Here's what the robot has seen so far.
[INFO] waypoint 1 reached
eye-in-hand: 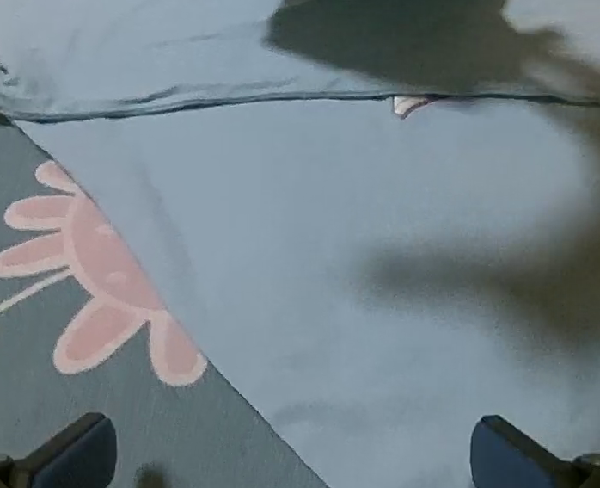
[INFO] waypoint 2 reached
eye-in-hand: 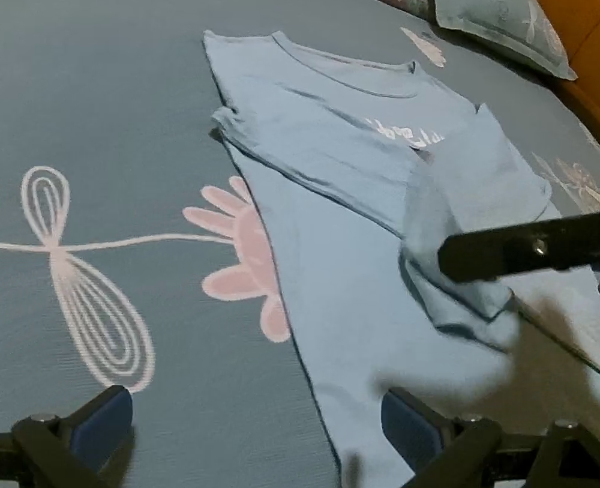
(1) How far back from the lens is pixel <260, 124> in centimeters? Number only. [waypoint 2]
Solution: 32.2
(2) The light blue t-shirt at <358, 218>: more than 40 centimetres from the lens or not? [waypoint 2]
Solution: No
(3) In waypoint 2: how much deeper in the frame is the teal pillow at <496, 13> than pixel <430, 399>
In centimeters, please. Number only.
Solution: 58.4
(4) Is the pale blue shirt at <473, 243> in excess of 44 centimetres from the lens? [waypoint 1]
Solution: No
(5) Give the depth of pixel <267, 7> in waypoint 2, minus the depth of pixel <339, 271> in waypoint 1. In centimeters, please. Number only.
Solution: 32.8
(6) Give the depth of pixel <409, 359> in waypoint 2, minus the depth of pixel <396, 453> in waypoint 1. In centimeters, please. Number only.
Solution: 5.3
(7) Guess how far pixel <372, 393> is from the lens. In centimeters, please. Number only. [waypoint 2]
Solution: 20.4
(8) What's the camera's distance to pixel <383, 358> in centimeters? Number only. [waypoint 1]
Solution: 19.1
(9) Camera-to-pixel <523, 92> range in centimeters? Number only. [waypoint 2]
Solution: 80.2
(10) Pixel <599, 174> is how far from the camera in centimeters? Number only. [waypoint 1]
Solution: 23.6
